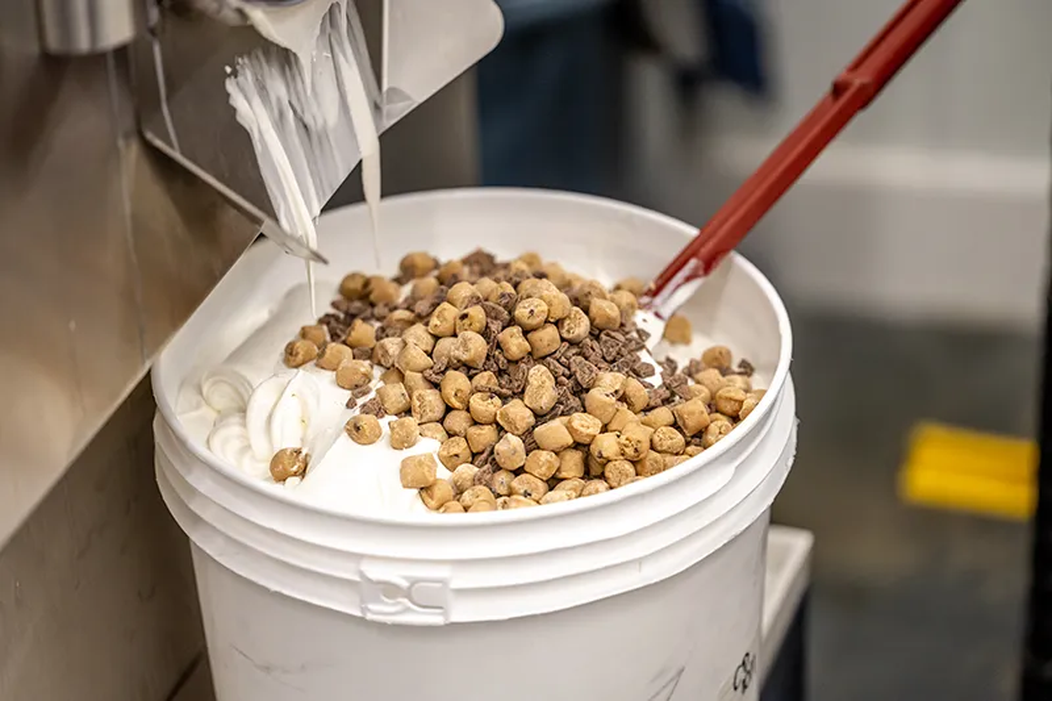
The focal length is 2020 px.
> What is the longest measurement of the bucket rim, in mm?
287
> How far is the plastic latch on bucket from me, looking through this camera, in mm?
909
